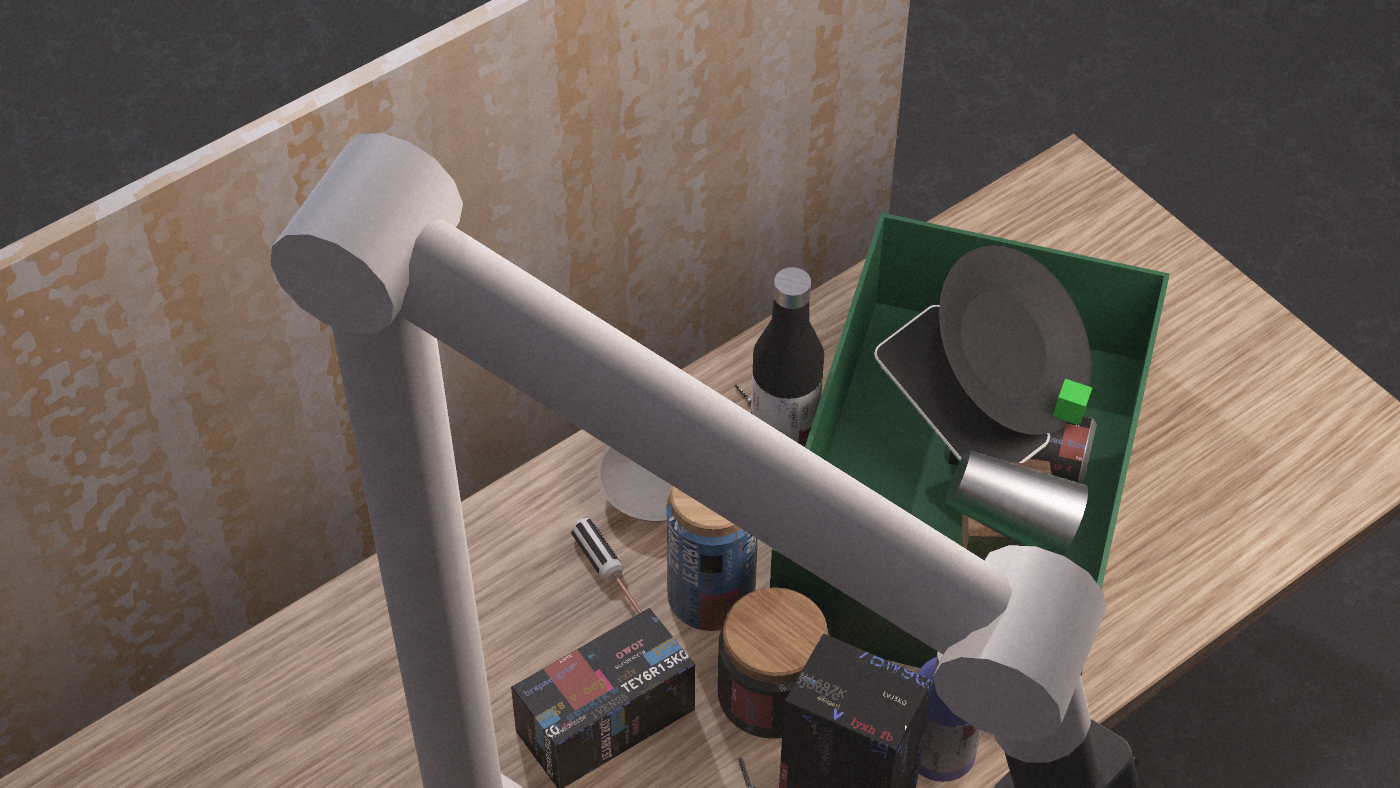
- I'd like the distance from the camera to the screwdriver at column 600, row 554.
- Around 2.02 m.
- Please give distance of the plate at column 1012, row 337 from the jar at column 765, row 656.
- Around 0.38 m.
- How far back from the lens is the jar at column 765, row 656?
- Around 1.87 m.
